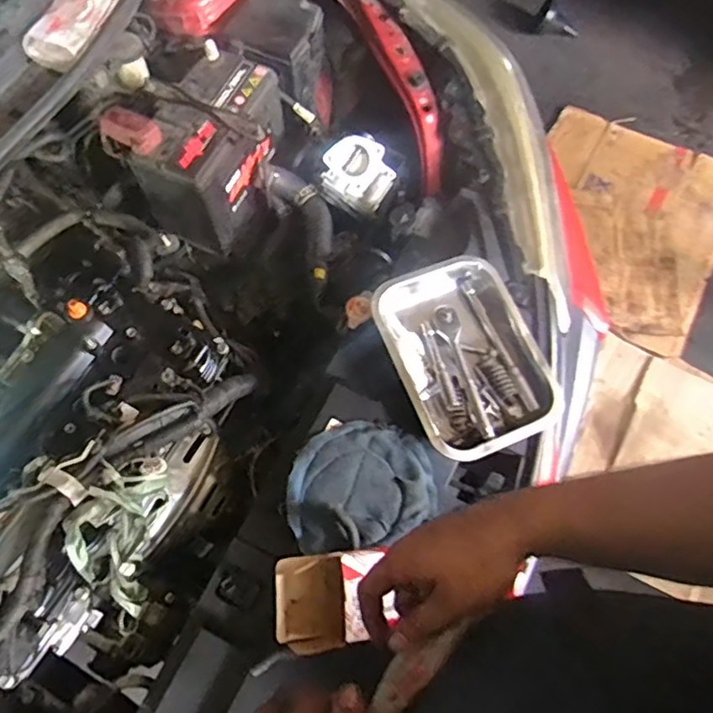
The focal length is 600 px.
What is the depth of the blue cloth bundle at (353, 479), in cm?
73.4
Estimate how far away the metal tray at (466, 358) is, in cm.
78.8
